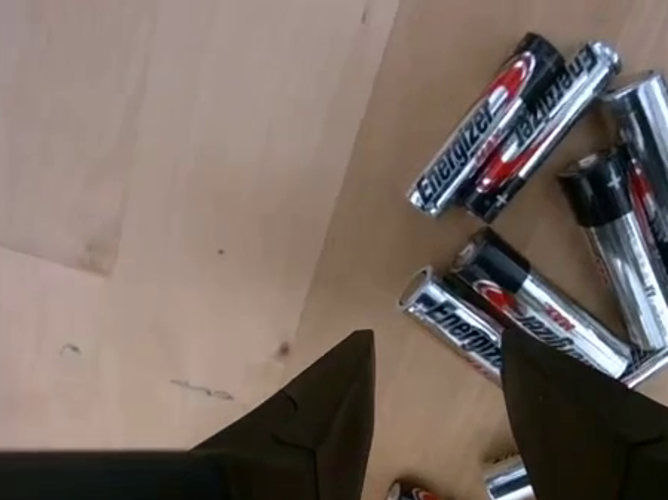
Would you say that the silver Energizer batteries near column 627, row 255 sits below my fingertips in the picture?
no
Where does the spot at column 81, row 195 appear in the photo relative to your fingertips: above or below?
above
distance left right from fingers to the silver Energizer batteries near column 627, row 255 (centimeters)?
right: 4
